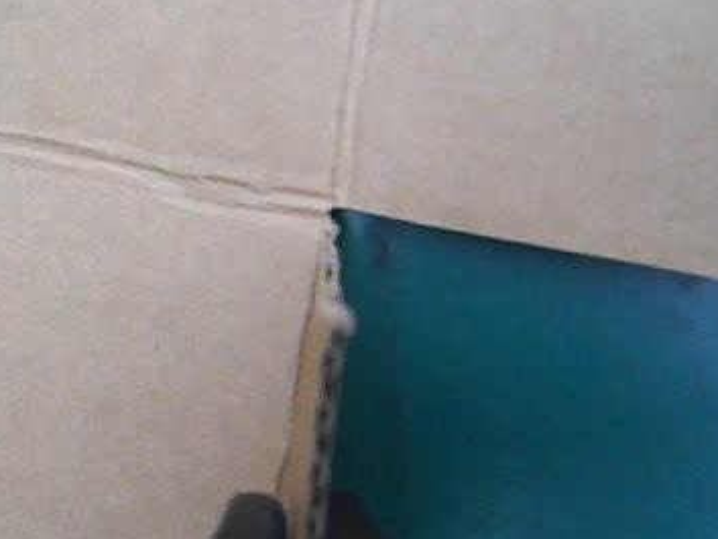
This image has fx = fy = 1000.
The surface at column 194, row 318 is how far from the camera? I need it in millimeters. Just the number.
173
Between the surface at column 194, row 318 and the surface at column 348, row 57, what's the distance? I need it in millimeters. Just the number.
51
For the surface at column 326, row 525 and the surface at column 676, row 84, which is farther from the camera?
surface at column 676, row 84
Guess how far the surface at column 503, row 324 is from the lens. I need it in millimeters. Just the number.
162
